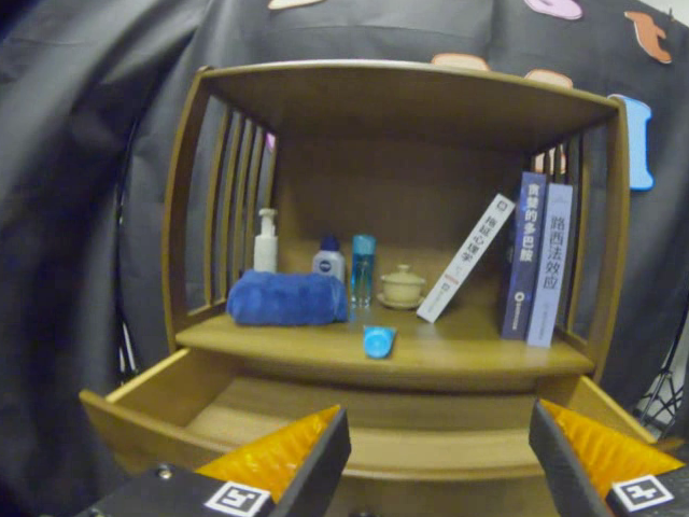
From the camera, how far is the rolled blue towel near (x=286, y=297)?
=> Somewhere near 50.0 cm.
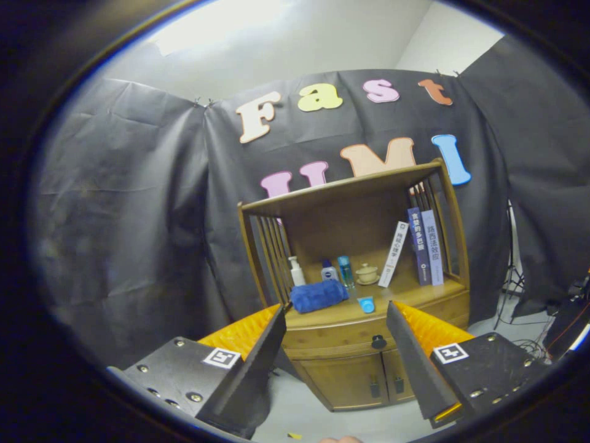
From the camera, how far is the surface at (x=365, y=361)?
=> Somewhere near 41.4 cm.
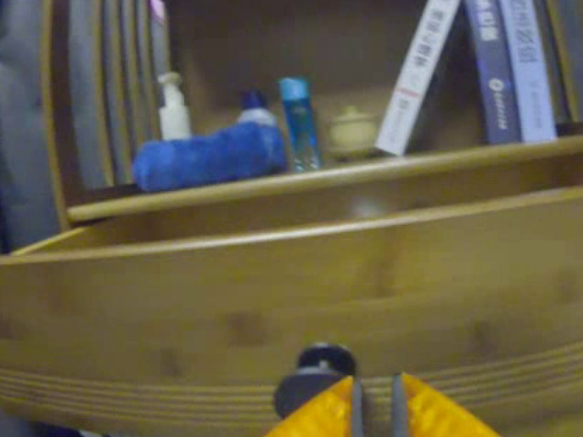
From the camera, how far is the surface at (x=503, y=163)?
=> Somewhere near 37.2 cm.
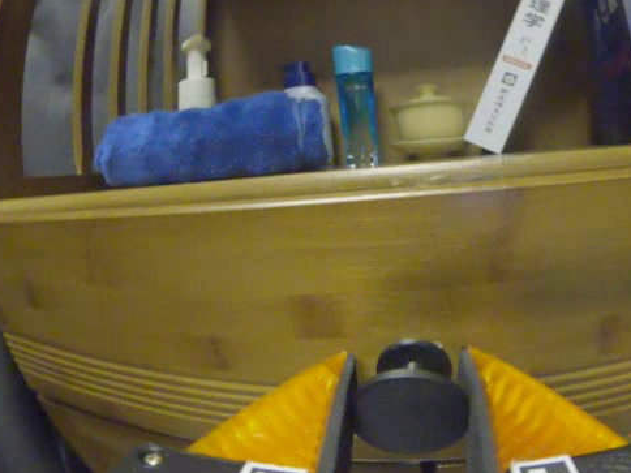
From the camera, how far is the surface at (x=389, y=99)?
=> Somewhere near 49.2 cm.
